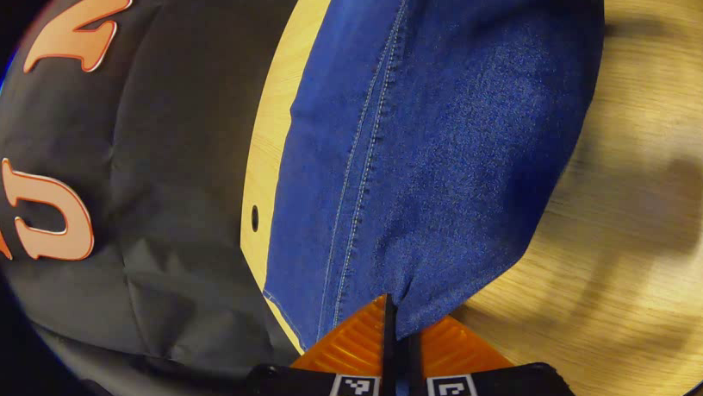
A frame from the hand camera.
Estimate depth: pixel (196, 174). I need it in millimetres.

553 mm

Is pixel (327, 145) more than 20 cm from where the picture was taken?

yes

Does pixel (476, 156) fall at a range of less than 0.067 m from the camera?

no

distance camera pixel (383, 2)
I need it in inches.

7.9 in

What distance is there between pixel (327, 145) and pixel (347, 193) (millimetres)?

72 mm

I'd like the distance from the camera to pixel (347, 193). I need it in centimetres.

24.1 cm

